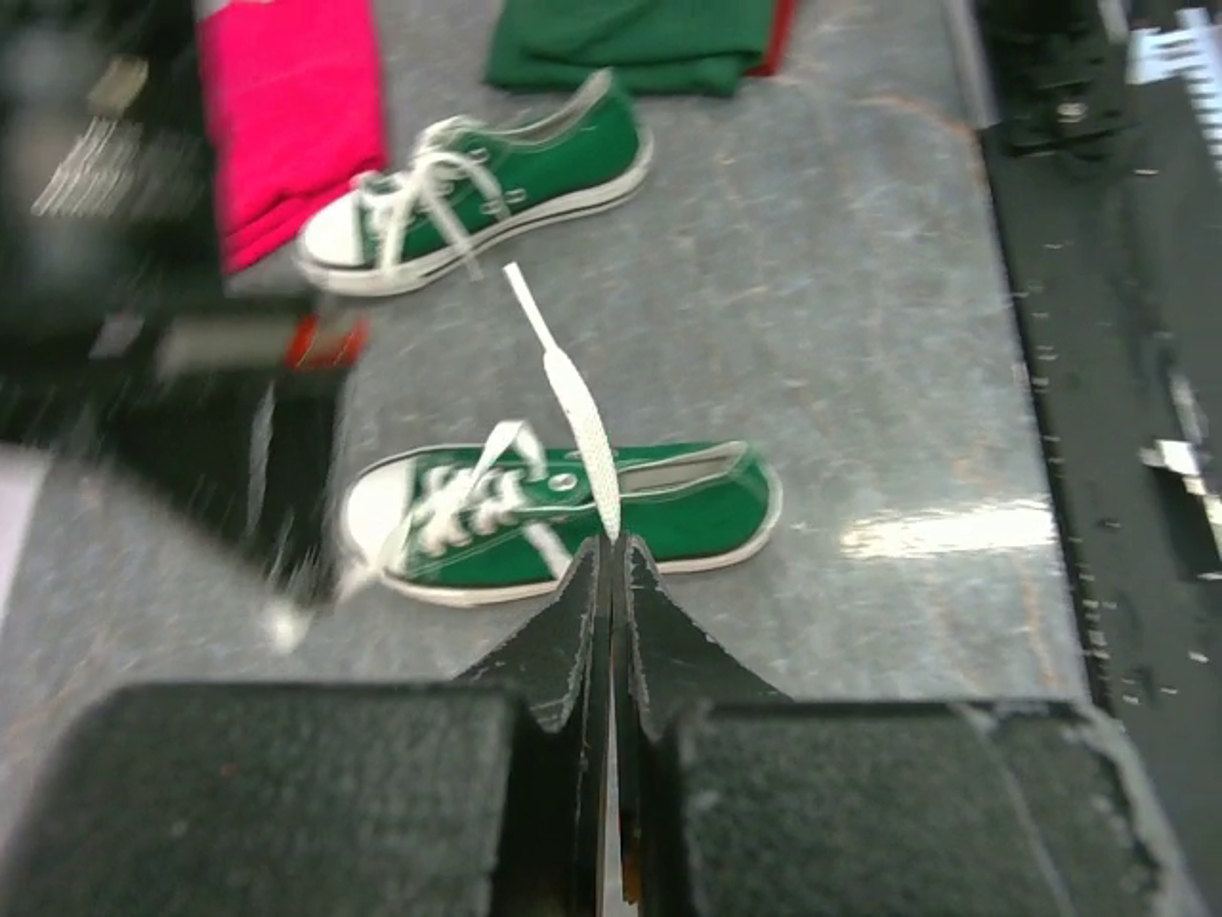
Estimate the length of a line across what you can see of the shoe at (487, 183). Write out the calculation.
True span ≈ 25.1 cm
Endpoints: (307, 274), (633, 111)
Span in the image = √((633 − 307)² + (274 − 111)²) = 364 px
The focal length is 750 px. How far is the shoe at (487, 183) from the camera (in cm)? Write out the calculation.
Distance from the camera = focal length × true span / span in the image = 750 × 25.1 / 364 = 51.7 cm
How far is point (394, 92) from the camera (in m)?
0.618
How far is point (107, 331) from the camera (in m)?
0.164
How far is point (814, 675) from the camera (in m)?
0.379
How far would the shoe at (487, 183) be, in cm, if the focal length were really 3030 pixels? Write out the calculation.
Distance from the camera = focal length × true span / span in the image = 3030 × 25.1 / 364 = 208.9 cm
